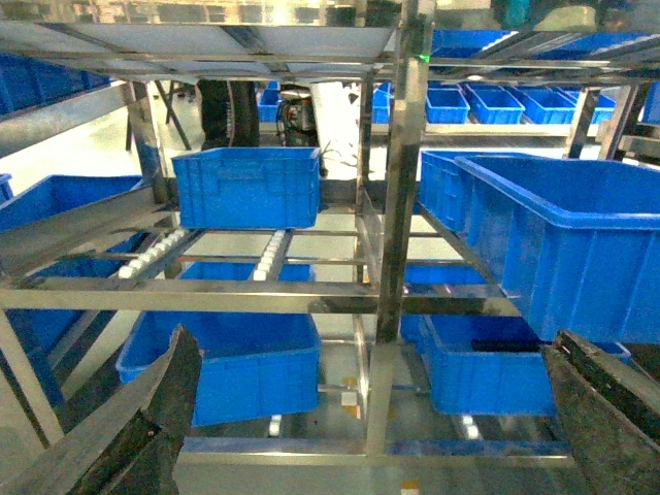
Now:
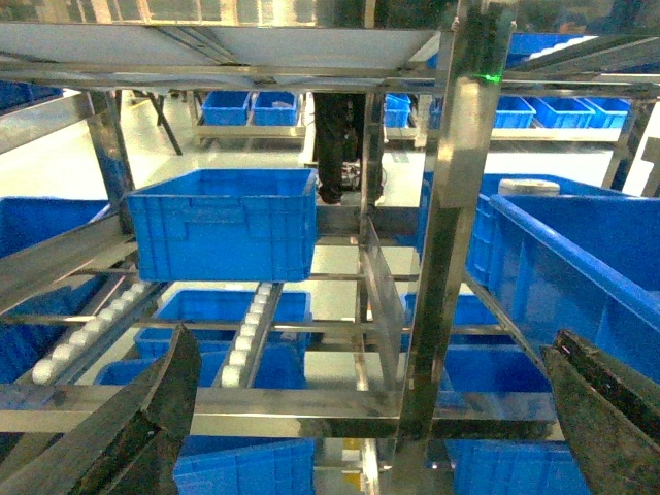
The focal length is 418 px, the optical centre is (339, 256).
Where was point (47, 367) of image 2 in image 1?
[128, 271]
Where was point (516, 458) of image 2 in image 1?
[476, 362]
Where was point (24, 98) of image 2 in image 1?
[84, 86]
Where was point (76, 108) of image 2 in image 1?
[123, 95]
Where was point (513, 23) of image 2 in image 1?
[432, 23]
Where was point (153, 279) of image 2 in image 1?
[191, 227]
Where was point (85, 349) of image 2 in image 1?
[149, 265]
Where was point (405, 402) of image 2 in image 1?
[383, 282]
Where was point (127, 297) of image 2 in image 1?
[172, 238]
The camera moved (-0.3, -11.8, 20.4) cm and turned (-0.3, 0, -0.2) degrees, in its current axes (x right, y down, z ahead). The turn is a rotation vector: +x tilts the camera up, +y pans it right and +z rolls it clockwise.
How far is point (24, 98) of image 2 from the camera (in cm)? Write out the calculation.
In image 1: (84, 86)
Lens distortion: small
Corrected for the turn = (84, 86) rotated by (0.3, 0, 0.2) degrees = (84, 83)
Shift in x = 84 - 24 = 60 px
Pixels from centre = 84 - 339 = -255 px
Depth = (focal length * move right - pixels from centre * move ahead) / shift = (418 * (-0.3) - (-255) * 20.4) / 60 = (-125.4 - (-5202)) / 60 = 5076.6 / 60 = 84.6 cm
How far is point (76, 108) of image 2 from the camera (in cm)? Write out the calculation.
In image 1: (123, 95)
Lens distortion: small
Corrected for the turn = (123, 95) rotated by (0.3, 0, 0.2) degrees = (123, 92)
Shift in x = 123 - 76 = 47 px
Pixels from centre = 123 - 339 = -216 px
Depth = (focal length * move right - pixels from centre * move ahead) / shift = (418 * (-0.3) - (-216) * 20.4) / 47 = (-125.4 - (-4406.4)) / 47 = 4281 / 47 = 91.1 cm
